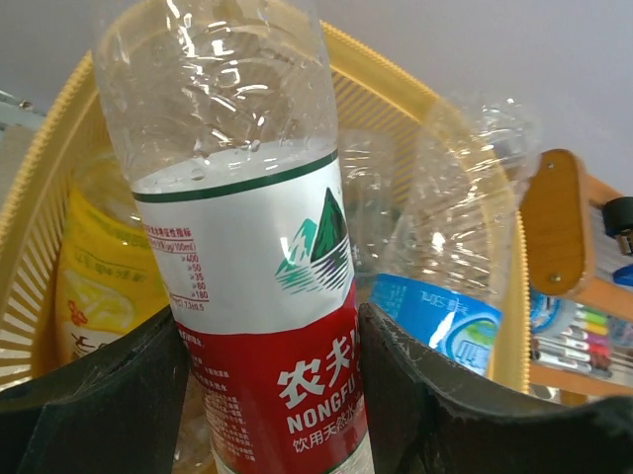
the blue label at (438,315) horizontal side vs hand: Right
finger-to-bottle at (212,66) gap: 3 in
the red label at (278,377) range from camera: 4 in
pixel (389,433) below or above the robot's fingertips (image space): Below
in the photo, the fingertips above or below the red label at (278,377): Above
